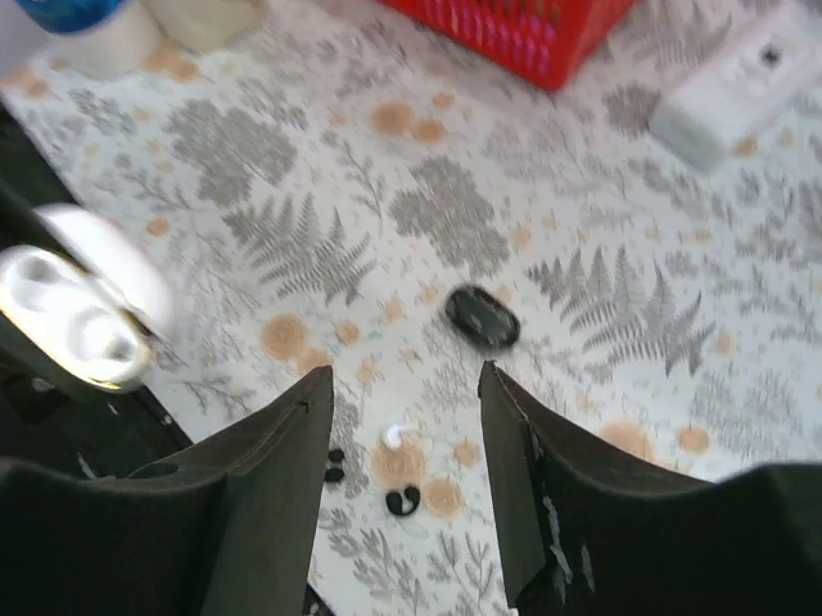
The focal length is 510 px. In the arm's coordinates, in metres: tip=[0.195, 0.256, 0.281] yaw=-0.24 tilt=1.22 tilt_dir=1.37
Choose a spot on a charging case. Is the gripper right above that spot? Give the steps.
Charging case: at (95, 313)
Where the gripper would land: (445, 450)
Error right in the picture ≈ -0.098 m
Error up in the picture ≈ 0.020 m
Picture right, in the arm's axes = (cos(yaw), sin(yaw)) = (cos(-0.24), sin(-0.24)) = (0.971, -0.238)
Picture up, in the arm's axes = (-sin(yaw), cos(yaw)) = (0.238, 0.971)
Move = error right × picture right + error up × picture up = -0.098 × (0.971, -0.238) + 0.020 × (0.238, 0.971) = (-0.090, 0.043) m
New position = tip + move = (0.195, 0.256) + (-0.090, 0.043) = (0.105, 0.299) m
Distance to move = √((-0.090)² + 0.043²) = 0.100 m
Lined up (within 0.02 m)? 0.100 ≥ 0.02, so no
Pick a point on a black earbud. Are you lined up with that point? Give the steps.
Black earbud: at (394, 503)
Where the gripper would land: (445, 450)
Error right in the picture ≈ -0.039 m
Error up in the picture ≈ -0.039 m
Picture right, in the arm's axes = (cos(yaw), sin(yaw)) = (cos(-0.24), sin(-0.24)) = (0.971, -0.238)
Picture up, in the arm's axes = (-sin(yaw), cos(yaw)) = (0.238, 0.971)
Move = error right × picture right + error up × picture up = -0.039 × (0.971, -0.238) + (-0.039) × (0.238, 0.971) = (-0.047, -0.029) m
New position = tip + move = (0.195, 0.256) + (-0.047, -0.029) = (0.148, 0.227) m
Distance to move = √((-0.047)² + (-0.029)²) = 0.055 m
Lined up (within 0.02 m)? 0.055 ≥ 0.02, so no
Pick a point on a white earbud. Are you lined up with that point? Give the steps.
White earbud: at (392, 435)
Where the gripper would land: (445, 450)
Error right in the picture ≈ -0.041 m
Error up in the picture ≈ 0.011 m
Picture right, in the arm's axes = (cos(yaw), sin(yaw)) = (cos(-0.24), sin(-0.24)) = (0.971, -0.238)
Picture up, in the arm's axes = (-sin(yaw), cos(yaw)) = (0.238, 0.971)
Move = error right × picture right + error up × picture up = -0.041 × (0.971, -0.238) + 0.011 × (0.238, 0.971) = (-0.037, 0.020) m
New position = tip + move = (0.195, 0.256) + (-0.037, 0.020) = (0.158, 0.276) m
Distance to move = √((-0.037)² + 0.020²) = 0.042 m
Lined up (within 0.02 m)? 0.042 ≥ 0.02, so no
